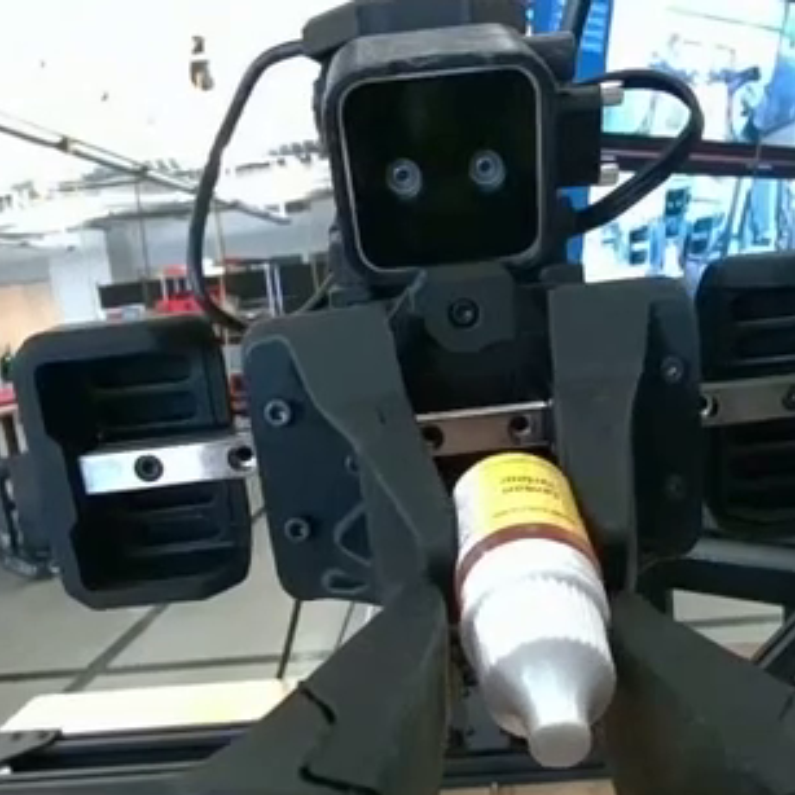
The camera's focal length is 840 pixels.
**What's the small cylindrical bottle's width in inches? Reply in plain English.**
I'd say 0.6 inches.

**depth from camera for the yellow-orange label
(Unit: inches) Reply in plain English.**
I'd estimate 4.2 inches.

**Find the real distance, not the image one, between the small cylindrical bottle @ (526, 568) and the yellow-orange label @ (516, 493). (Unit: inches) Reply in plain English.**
Around 0.7 inches, point to point.

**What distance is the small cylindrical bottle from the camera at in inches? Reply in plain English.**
Depth: 3.7 inches.

